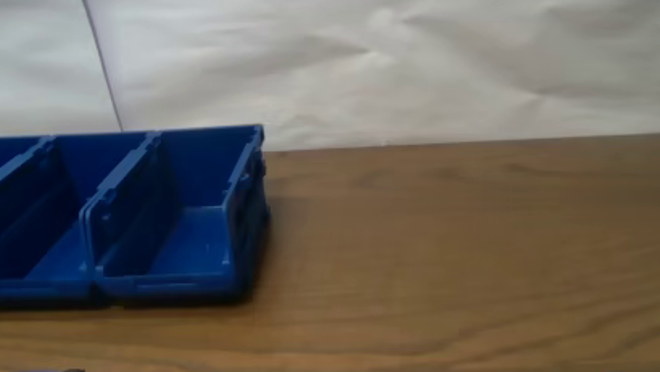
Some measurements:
[request] Where along the depth axis is the spot at x=325, y=319, counting from the camera? Measure in meters.
[reply] 0.357 m
[request] Let me know the depth of the spot at x=601, y=358. Measure in meters.
[reply] 0.307 m
[request] So how far away from us is the spot at x=433, y=227 in this picture? Measure in meters.
[reply] 0.448 m
